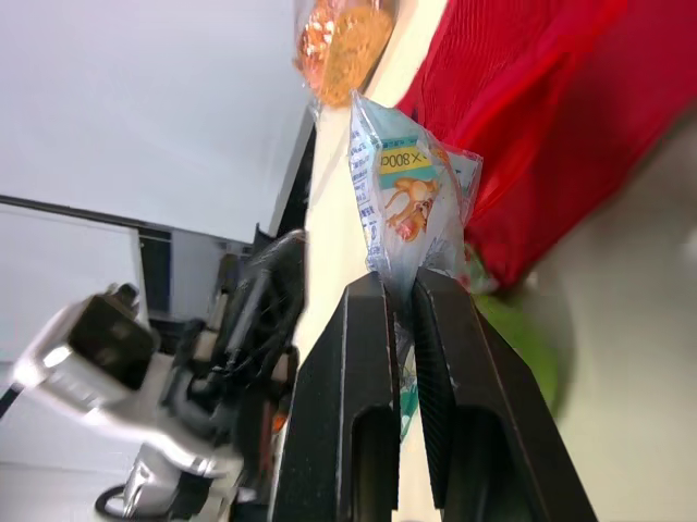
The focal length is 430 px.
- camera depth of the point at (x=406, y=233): 9.4 centimetres
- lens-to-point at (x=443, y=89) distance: 23.1 centimetres
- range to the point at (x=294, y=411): 6.1 centimetres
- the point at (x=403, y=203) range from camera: 9.3 centimetres
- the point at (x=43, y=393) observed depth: 17.5 centimetres
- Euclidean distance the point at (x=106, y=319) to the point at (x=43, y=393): 3.8 centimetres
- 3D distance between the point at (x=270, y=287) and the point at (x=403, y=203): 9.5 centimetres
